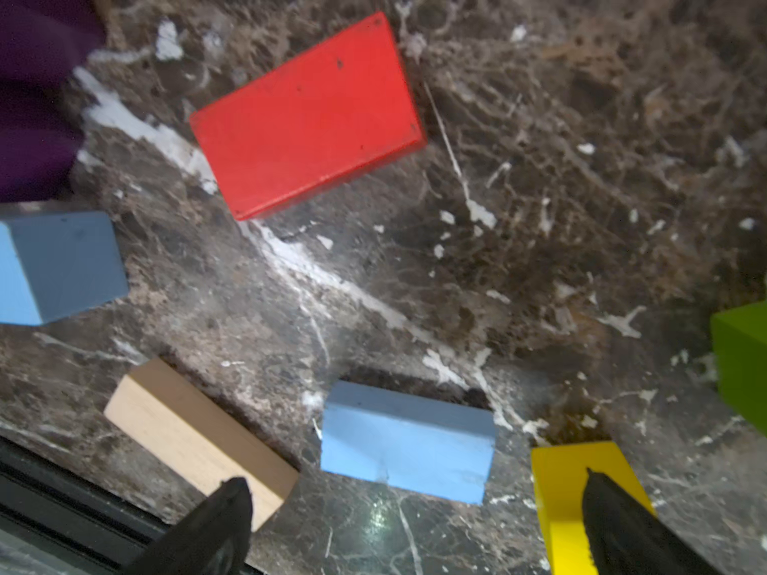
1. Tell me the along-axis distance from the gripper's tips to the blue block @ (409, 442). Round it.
roughly 2 cm
